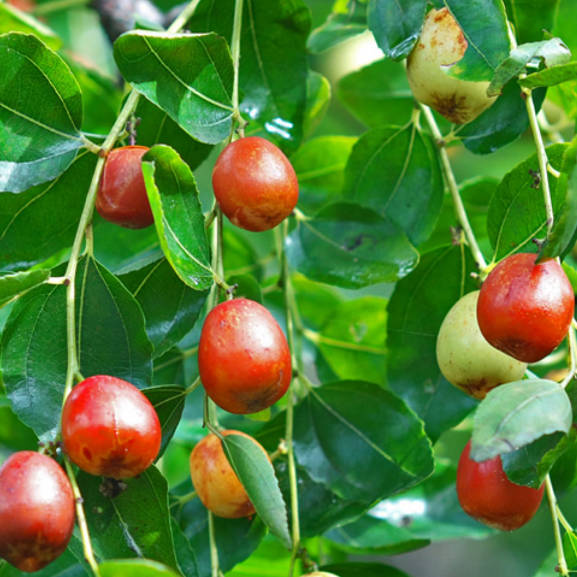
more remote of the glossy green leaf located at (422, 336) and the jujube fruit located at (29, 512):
The glossy green leaf.
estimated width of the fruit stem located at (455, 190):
2 mm.
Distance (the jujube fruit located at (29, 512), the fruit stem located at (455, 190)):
162 mm.
